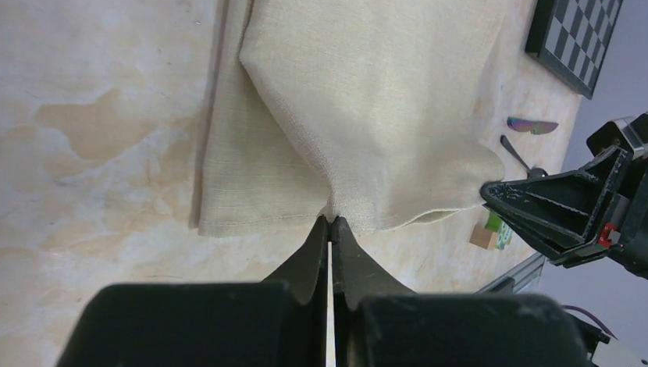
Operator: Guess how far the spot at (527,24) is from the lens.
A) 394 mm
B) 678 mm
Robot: A
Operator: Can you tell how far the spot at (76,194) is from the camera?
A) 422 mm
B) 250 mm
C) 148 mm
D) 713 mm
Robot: C
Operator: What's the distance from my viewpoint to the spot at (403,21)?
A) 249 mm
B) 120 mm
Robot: A
